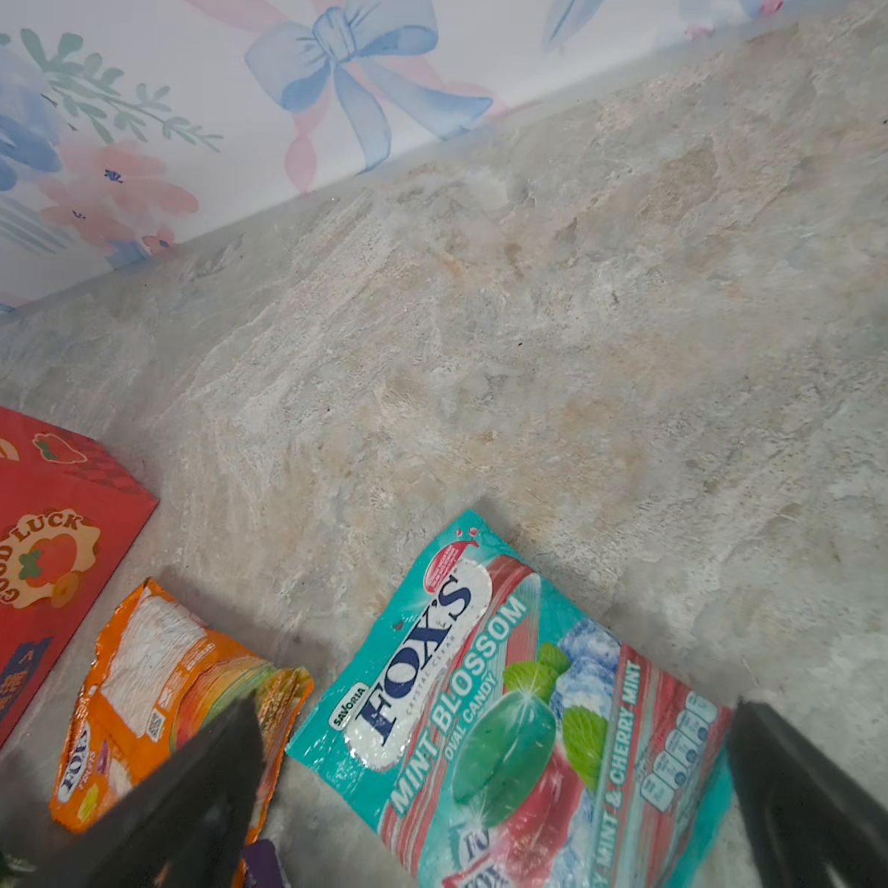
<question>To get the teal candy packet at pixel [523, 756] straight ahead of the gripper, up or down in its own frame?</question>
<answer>Down</answer>
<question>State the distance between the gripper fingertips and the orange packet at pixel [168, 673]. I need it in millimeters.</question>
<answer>257 mm</answer>
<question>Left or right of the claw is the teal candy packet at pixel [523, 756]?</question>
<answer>Right</answer>
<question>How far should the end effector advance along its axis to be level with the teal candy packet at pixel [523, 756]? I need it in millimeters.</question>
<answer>61 mm</answer>
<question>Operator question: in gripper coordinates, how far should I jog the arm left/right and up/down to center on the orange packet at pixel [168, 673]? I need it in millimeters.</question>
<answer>Left 175 mm, down 137 mm</answer>
